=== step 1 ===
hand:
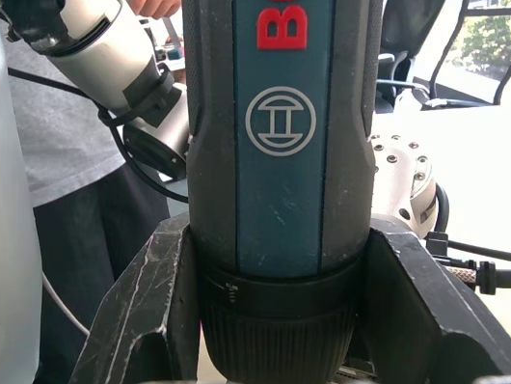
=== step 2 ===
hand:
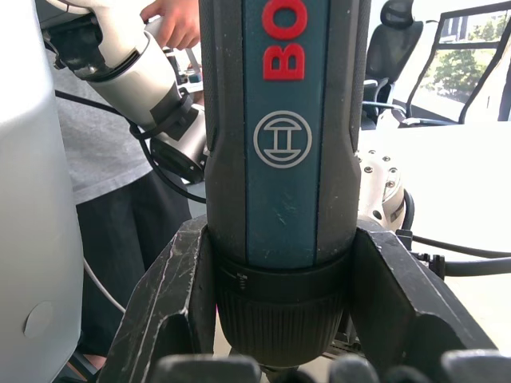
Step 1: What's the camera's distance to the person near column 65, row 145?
50.9 cm
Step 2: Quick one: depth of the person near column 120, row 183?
54.3 cm
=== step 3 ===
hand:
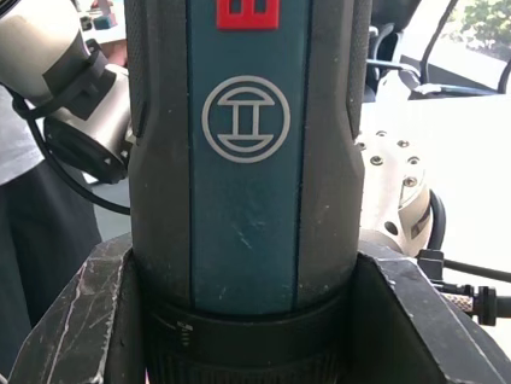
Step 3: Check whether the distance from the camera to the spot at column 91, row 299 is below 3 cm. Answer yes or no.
no
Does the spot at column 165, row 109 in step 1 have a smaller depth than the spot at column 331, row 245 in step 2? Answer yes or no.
no
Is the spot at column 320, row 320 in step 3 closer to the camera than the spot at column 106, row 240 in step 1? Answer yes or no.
yes
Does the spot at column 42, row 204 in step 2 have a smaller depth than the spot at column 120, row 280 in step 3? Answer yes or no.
no
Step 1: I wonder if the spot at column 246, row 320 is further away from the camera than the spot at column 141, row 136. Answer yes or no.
no
